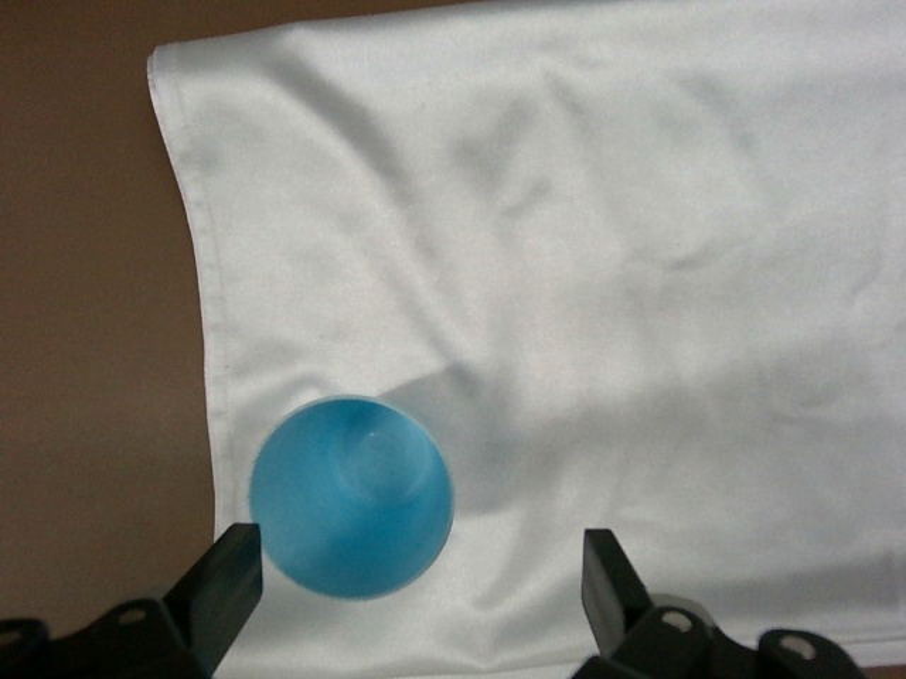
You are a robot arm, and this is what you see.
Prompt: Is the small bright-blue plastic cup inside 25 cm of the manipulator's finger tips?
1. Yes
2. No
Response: 1

